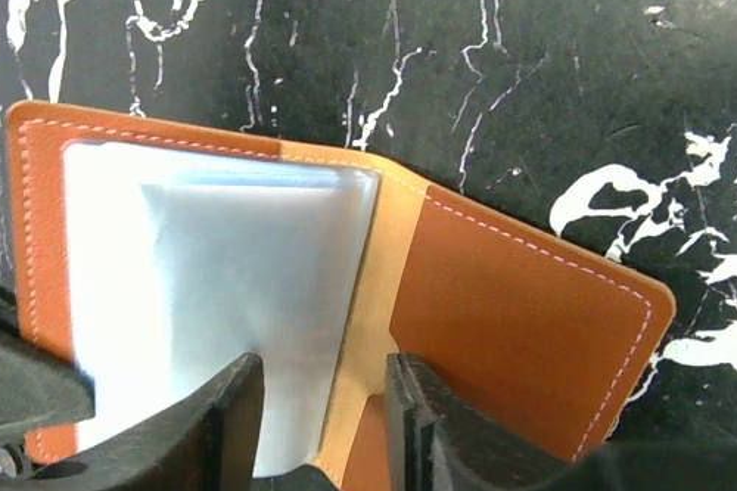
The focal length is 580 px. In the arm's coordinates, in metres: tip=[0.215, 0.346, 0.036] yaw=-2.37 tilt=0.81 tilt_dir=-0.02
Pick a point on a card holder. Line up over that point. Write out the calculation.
Card holder: at (538, 329)
Going straight down, the gripper lands at: (360, 341)
Gap right in the picture: about 0.049 m
Gap up in the picture: about 0.017 m
Picture right, in the arm's axes = (cos(yaw), sin(yaw)) = (cos(-2.37), sin(-2.37)) = (-0.717, -0.697)
Picture up, in the arm's axes = (-sin(yaw), cos(yaw)) = (0.697, -0.717)
Move = gap right * picture right + gap up * picture up = 0.049 * (-0.717, -0.697) + 0.017 * (0.697, -0.717) = (-0.023, -0.046) m
Goal = tip + move = (0.215, 0.346) + (-0.023, -0.046) = (0.192, 0.300) m
Distance to move = sqrt((-0.023)^2 + (-0.046)^2) = 0.051 m
Lined up before moving (within 0.02 m)? 0.051 >= 0.02, so no
